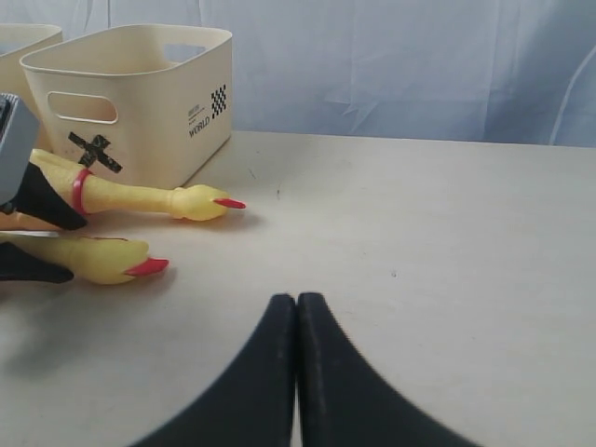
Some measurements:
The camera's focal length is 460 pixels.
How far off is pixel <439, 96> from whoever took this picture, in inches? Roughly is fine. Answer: 30 in
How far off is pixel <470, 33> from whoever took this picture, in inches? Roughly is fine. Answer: 28 in
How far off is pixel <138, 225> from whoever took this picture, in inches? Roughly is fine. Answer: 19 in
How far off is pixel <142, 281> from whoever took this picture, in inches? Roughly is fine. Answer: 16 in
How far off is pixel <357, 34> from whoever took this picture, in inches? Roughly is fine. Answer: 29 in
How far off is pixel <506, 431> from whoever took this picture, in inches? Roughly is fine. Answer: 12 in
